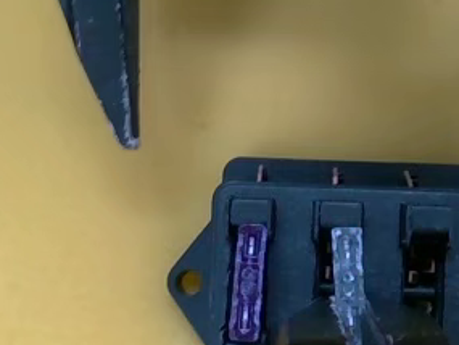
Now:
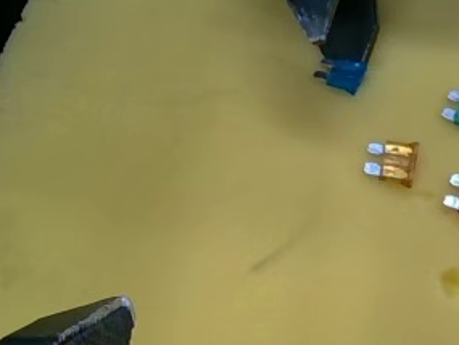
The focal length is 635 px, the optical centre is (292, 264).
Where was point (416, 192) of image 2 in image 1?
out of view
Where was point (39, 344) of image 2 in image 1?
on the gripper
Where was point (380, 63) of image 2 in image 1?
out of view
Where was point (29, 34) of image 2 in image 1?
out of view
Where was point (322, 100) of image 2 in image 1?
out of view
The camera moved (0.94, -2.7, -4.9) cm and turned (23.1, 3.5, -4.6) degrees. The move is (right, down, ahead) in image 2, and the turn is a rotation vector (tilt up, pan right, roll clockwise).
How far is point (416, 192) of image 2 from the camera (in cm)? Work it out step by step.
In image 1: out of view, so can't triangulate
Estimated depth ~ 23.2 cm
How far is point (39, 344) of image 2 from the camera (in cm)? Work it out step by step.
In image 1: it moves with the camera, so can't triangulate
Estimated depth ~ 7.4 cm
